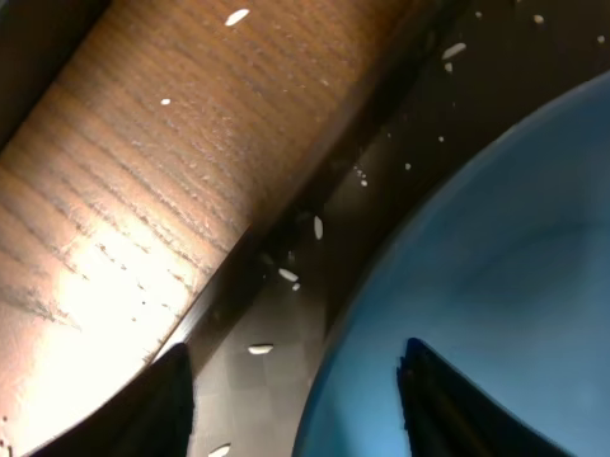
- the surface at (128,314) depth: 12.3 cm
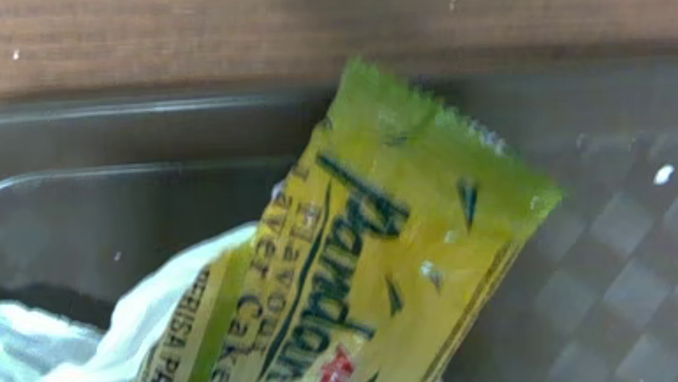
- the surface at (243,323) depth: 9.7 cm
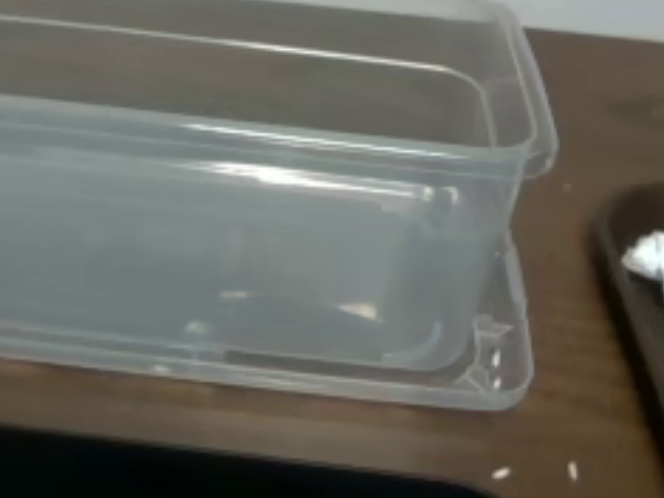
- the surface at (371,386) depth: 33.1 cm
